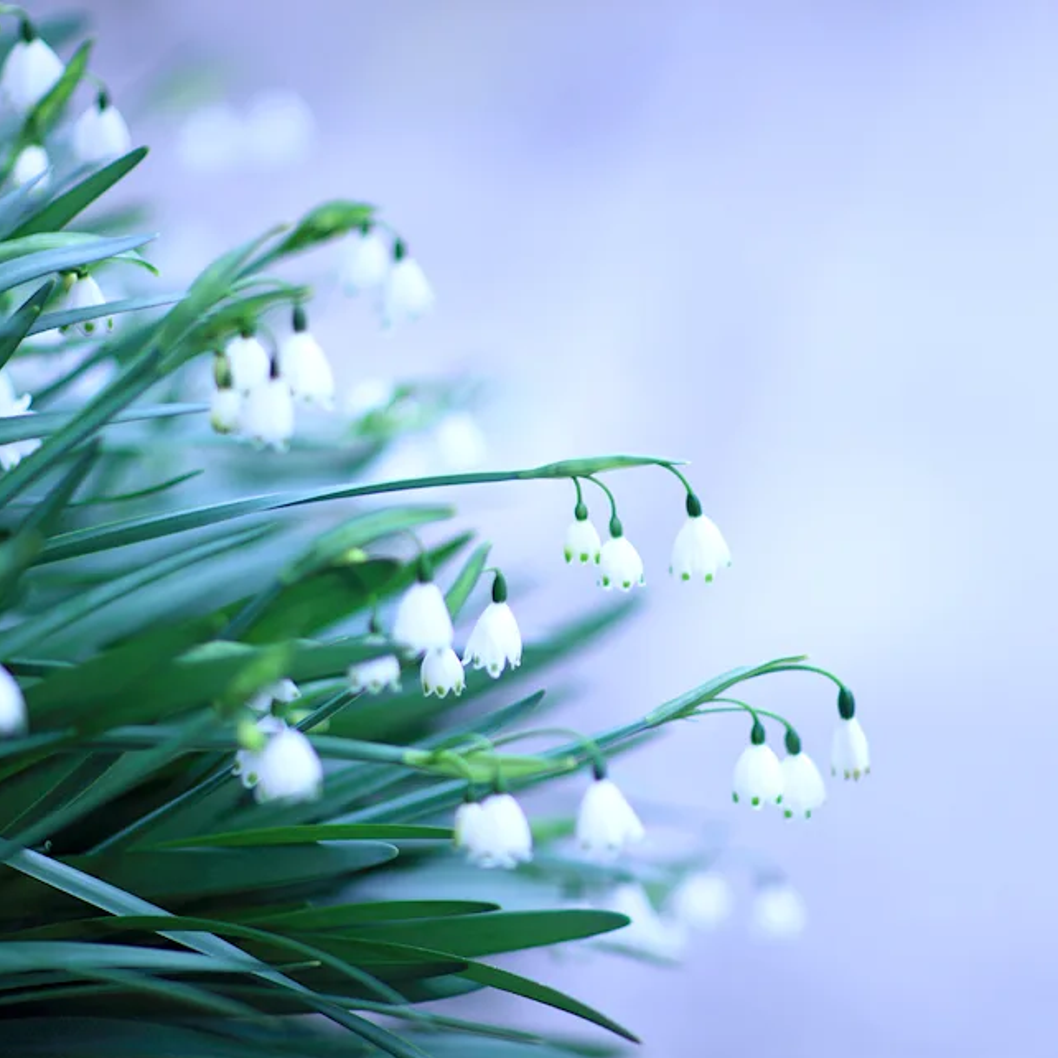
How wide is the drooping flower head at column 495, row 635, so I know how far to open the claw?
1.1 centimeters
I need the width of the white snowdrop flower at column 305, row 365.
1.1 centimeters
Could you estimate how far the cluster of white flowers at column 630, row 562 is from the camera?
40.9 centimeters
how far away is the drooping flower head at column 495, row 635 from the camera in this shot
40.4 centimeters
